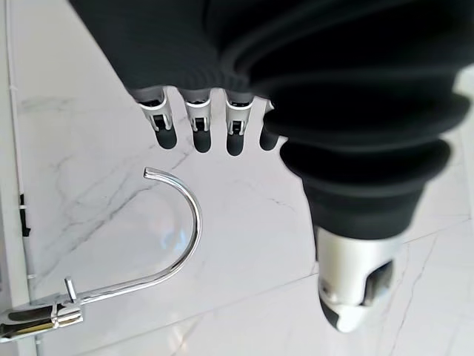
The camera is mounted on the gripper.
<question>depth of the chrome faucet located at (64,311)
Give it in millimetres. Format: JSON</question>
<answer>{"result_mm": 320}</answer>
